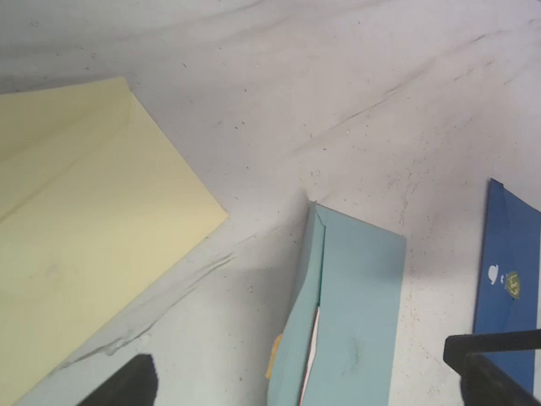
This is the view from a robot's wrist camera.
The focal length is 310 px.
> How far must I translate sideways so my jaws align with the envelope @ (510, 255)? Tell me briefly.
Lining my fingers up with the envelope @ (510, 255) takes a sideways move of 0.242 metres right.
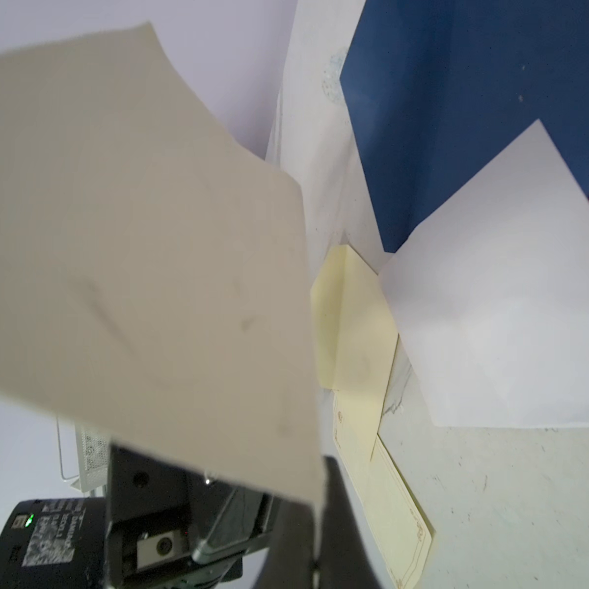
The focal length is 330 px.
> How far must I translate sideways so my jaws align with the paper @ (536, 340)? Tell me briefly.
Lining my fingers up with the paper @ (536, 340) takes a sideways move of 0.114 metres right.
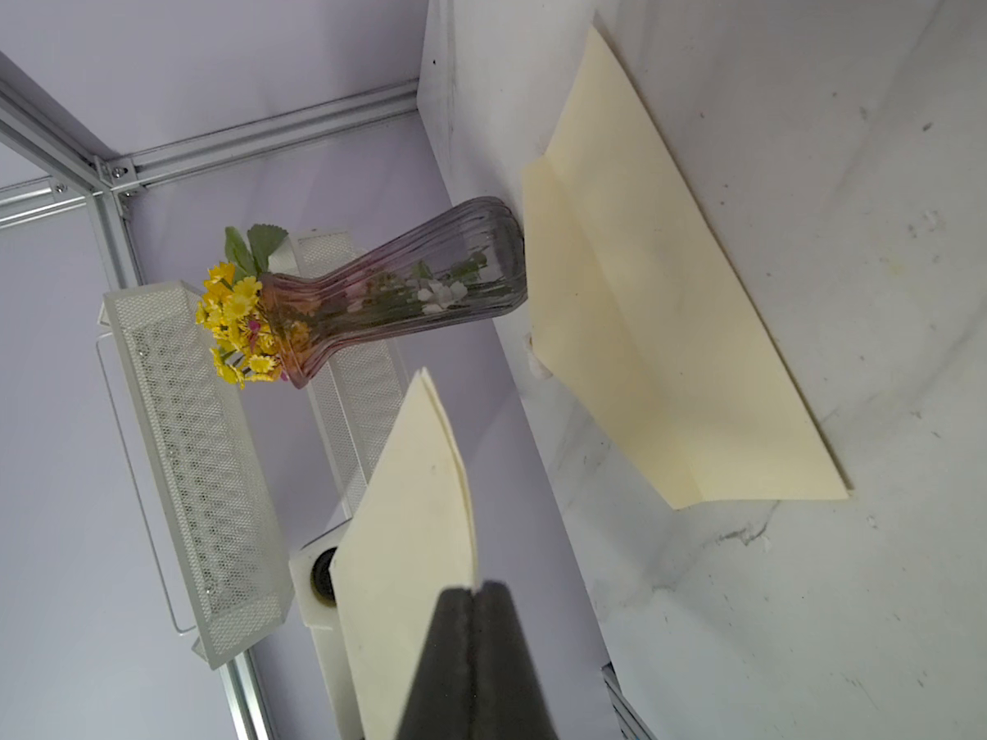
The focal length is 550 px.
> How far must I translate sideways so my jaws align with the paper @ (651, 337)? Tell me briefly.
Lining my fingers up with the paper @ (651, 337) takes a sideways move of 0.102 metres right.
